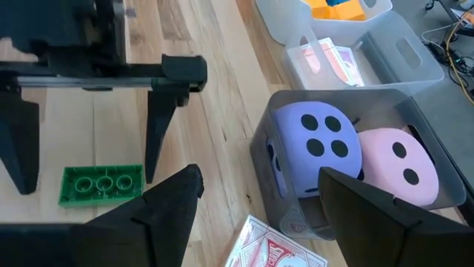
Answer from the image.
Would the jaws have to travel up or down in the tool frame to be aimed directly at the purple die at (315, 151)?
down
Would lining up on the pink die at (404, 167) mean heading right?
yes
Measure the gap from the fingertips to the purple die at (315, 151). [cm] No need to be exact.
approximately 12 centimetres
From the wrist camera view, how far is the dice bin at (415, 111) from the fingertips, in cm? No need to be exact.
approximately 28 centimetres
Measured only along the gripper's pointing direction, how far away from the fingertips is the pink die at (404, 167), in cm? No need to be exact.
approximately 11 centimetres
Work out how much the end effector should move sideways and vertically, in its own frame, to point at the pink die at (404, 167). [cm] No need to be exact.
right: 15 centimetres; down: 5 centimetres
